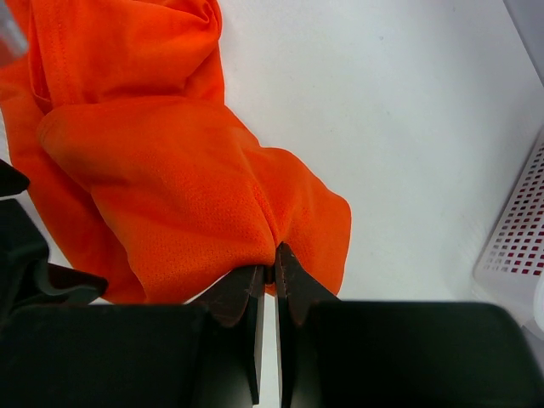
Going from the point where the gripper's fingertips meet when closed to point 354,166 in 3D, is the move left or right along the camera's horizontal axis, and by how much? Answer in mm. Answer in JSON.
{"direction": "right", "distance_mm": 94}

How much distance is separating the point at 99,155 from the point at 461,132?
1.436 feet

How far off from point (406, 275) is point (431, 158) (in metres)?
0.149

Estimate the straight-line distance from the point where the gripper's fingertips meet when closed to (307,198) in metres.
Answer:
0.030

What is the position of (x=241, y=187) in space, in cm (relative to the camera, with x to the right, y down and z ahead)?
(-1.0, -0.6, 12.8)

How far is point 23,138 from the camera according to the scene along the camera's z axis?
23.4cm

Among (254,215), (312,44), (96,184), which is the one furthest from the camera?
(312,44)

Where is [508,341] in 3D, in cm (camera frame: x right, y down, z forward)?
(2.2, 1.3, 3.1)

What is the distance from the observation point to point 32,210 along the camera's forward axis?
0.250m

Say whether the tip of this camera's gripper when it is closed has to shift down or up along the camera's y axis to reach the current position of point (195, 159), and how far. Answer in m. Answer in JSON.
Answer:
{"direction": "up", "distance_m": 0.039}

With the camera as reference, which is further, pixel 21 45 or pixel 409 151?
pixel 409 151

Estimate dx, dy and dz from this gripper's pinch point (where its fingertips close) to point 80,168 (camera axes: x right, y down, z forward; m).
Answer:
(-0.108, -0.040, 0.041)

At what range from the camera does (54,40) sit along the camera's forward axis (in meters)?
0.233

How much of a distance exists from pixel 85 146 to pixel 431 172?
385 mm

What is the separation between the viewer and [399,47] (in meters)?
0.388

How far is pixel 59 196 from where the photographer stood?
22.7 cm

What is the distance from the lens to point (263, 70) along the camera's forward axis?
12.62 inches

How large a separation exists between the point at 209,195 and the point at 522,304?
0.422 m

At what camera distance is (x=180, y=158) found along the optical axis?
14.6 centimetres

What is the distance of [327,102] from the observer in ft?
1.153

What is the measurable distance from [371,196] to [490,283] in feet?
0.694

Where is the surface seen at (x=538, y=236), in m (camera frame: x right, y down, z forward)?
(0.322, 0.041, 0.395)

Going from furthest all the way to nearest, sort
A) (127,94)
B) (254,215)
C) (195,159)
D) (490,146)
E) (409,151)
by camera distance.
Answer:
(490,146) → (409,151) → (127,94) → (195,159) → (254,215)

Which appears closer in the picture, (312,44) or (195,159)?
(195,159)

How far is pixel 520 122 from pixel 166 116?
1.724ft

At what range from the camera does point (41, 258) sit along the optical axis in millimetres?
103
